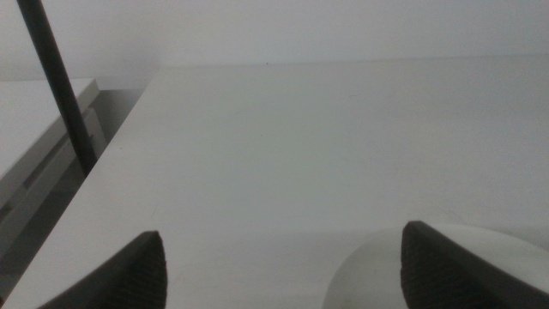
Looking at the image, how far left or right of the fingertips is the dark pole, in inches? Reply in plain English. To be in line with the dark pole, the fingertips should slide 8.6 inches to the left.
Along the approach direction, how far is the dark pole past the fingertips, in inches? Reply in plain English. The axial distance from the jaws to the dark pole is 11.2 inches.
